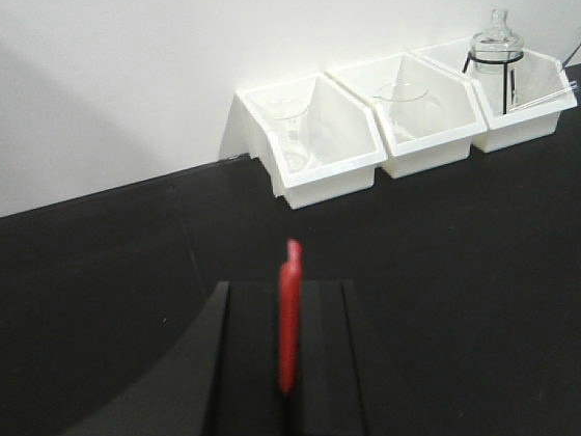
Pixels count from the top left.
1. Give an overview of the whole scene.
A broad tabletop stretches in front of a plain wall, with three open-fronted bins lined up along the back toward the right. The bins hold clear glassware, including a vessel on a stand. A slim, blurry object stands in the foreground between what look like gripper fingers.
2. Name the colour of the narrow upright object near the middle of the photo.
Red.
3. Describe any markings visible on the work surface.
The surface is mostly plain, with a few small pale specks and a faint line running across it.
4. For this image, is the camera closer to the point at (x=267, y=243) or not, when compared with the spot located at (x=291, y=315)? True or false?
false
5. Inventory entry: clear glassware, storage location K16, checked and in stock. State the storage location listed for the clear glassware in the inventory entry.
The clear glassware is listed at storage location K16.
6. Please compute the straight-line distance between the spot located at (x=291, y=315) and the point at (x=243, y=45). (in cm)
75.5
